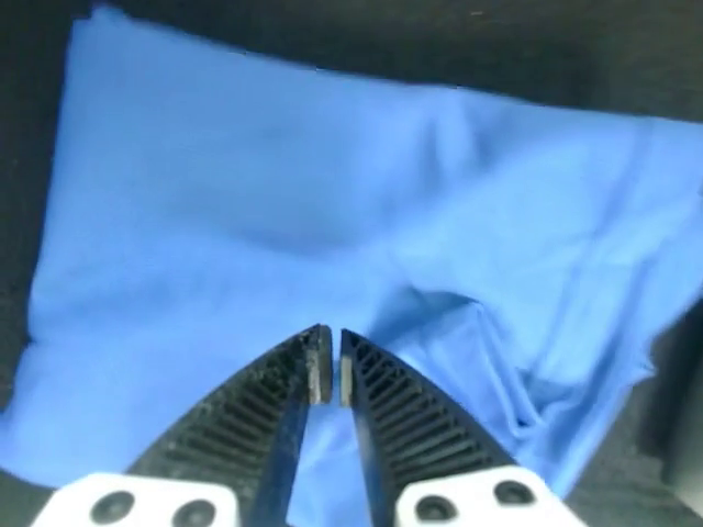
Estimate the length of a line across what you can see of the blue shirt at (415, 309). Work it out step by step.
True size ≈ 20.7 cm
Edge pixels: (42, 240), (648, 353)
Size in pixels = √((648 − 42)² + (353 − 240)²) = 616 px
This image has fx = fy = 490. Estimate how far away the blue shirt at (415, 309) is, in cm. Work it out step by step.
Distance = focal length × true size ÷ size in pixels = 490 × 20.7 ÷ 616 = 16.5 cm
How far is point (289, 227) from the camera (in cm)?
16.4
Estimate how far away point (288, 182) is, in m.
0.161
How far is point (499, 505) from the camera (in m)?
0.075
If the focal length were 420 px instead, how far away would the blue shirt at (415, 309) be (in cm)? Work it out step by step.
Distance = focal length × true size ÷ size in pixels = 420 × 20.7 ÷ 616 = 14.1 cm
